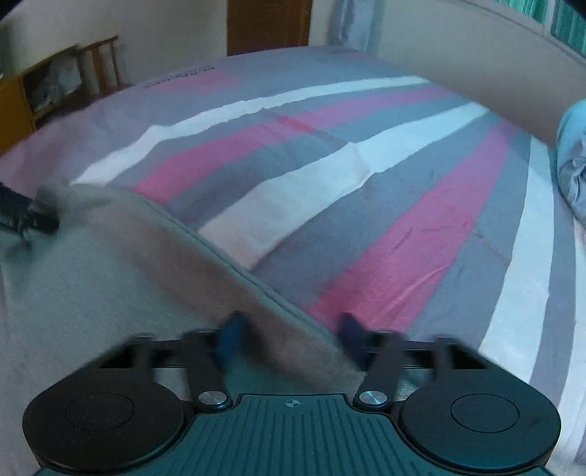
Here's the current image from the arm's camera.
Q1. From this vantage point, how far off is pixel (x=389, y=207)? Report lengths in meters. No need to be exact. Just the number.
A1. 0.21

Q2. What's the 3D distance the pants at (x=109, y=264) to pixel (x=458, y=198)? Report lengths in meters. No need to be exact. Just the number.
A2. 0.29

Q3. What distance is the wooden chair at (x=102, y=62) from the camera at? Report lengths in meters. No need to be exact. Just the number.
A3. 1.13

Q4. What's nearer the camera in this picture, pixel (x=166, y=149) or pixel (x=103, y=209)?
A4. pixel (x=103, y=209)

Q5. Can you see whether pixel (x=193, y=225) or the pants at (x=109, y=264) is farther from the camera?
A5. pixel (x=193, y=225)

